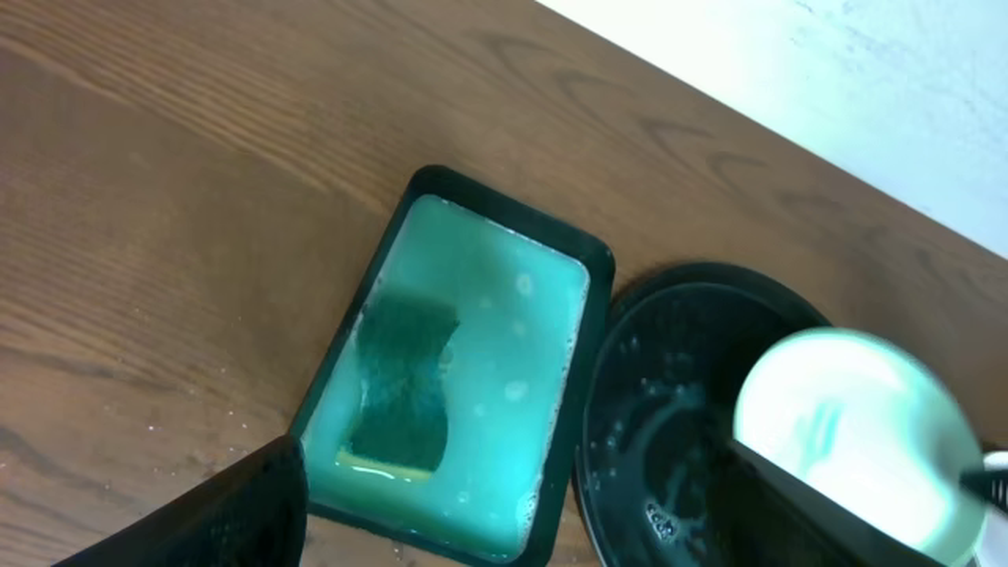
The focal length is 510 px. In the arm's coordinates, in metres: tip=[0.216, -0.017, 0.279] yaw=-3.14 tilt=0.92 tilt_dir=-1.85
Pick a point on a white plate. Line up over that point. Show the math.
White plate: at (848, 415)
Where the gripper would land: (356, 495)
Error right in the picture ≈ 0.372 m
Error up in the picture ≈ 0.063 m
Picture right, in the arm's axes = (cos(yaw), sin(yaw)) = (cos(-3.14), sin(-3.14)) = (-1.000, -0.002)
Picture up, in the arm's axes = (-sin(yaw), cos(yaw)) = (0.002, -1.000)
Move = error right · picture right + error up · picture up = 0.372 · (-1.000, -0.002) + 0.063 · (0.002, -1.000) = (-0.372, -0.064) m
Goal = tip + move = (0.216, -0.017) + (-0.372, -0.064) = (-0.156, -0.081) m
Length of the move = √((-0.372)² + (-0.064)²) = 0.377 m
Lined up already (within 0.02 m)? 0.377 ≥ 0.02, so no
